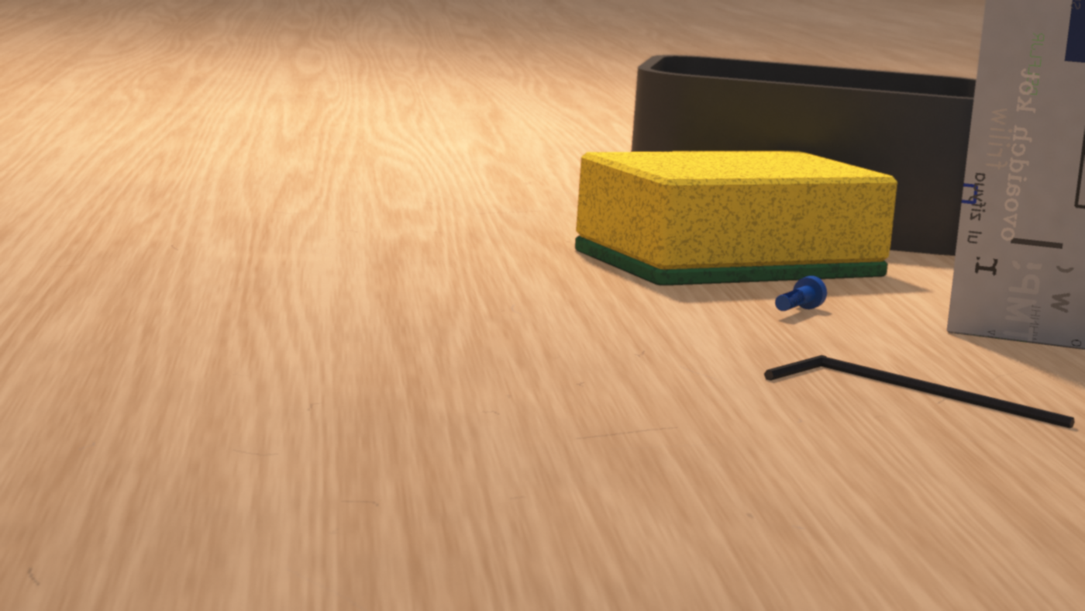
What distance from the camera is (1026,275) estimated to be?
0.610m

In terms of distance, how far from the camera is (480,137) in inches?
40.82

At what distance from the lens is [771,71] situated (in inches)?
34.17

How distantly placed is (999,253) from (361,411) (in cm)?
24.3

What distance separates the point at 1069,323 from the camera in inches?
23.97

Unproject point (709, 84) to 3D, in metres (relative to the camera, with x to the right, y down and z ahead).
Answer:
(0.070, -0.093, 0.767)

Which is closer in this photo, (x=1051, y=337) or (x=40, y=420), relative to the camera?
(x=40, y=420)

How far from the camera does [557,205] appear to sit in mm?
824

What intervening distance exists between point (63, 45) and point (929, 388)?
3.333 feet

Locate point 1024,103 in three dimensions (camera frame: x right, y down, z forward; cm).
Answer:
(15.9, -6.6, 59.9)

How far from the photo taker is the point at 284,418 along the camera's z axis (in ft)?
1.543

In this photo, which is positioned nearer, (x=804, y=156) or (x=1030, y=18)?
(x=1030, y=18)

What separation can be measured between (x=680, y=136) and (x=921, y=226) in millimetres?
109

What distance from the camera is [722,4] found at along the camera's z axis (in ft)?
8.826

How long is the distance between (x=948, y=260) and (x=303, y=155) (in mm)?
340

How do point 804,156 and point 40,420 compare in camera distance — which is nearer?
point 40,420

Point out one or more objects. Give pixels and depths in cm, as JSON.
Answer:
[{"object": "sponge", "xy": [733, 216], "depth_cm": 67.2}, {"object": "bolt", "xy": [803, 295], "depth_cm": 63.2}]

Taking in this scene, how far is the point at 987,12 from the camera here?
1.958 feet
